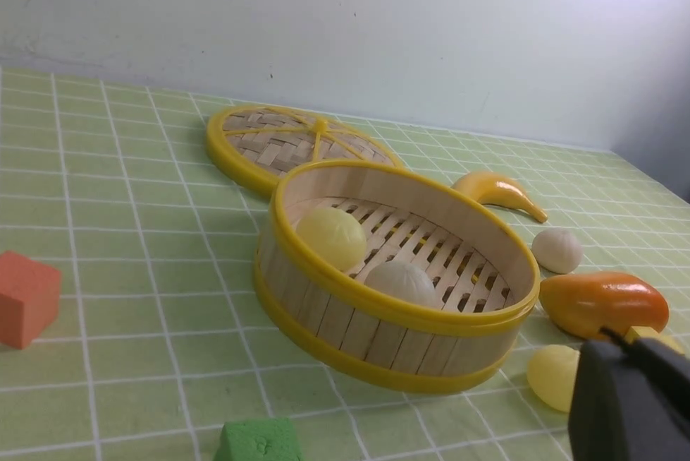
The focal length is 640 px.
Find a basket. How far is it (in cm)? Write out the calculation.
Location: (414, 348)
Edge pixels: (265, 225), (516, 330)
Size in pixels = √((516 - 265)² + (330 - 225)²) = 272 px
True size ≈ 19.4 cm
Depth = focal length × true size / size in pixels = 640 × 19.4 / 272 = 45.6 cm
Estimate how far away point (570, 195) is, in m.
0.902
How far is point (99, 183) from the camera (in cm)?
52.9
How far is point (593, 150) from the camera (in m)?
1.153
